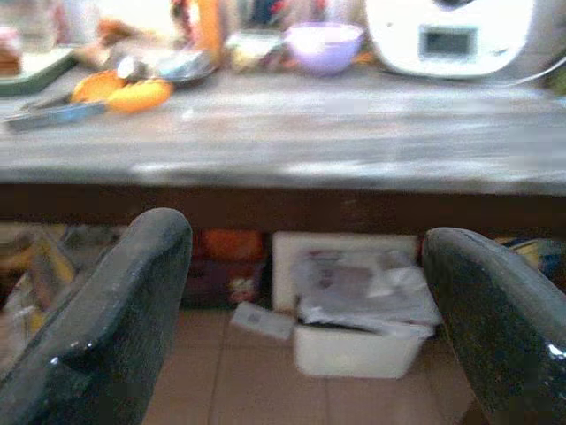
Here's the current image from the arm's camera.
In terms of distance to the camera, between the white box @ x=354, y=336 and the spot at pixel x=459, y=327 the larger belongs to the white box @ x=354, y=336.
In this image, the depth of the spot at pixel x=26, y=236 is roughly one thousand fifty-six millimetres.
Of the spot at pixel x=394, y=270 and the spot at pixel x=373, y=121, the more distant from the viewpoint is the spot at pixel x=394, y=270.
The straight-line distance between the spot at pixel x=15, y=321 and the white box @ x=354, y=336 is eight hundred fifty-six millimetres.
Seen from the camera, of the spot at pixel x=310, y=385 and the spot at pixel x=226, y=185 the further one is the spot at pixel x=310, y=385.
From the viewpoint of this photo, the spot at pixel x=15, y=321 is nine hundred twenty-two millimetres away.
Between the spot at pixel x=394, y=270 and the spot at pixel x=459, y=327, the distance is eight hundred fourteen millimetres.
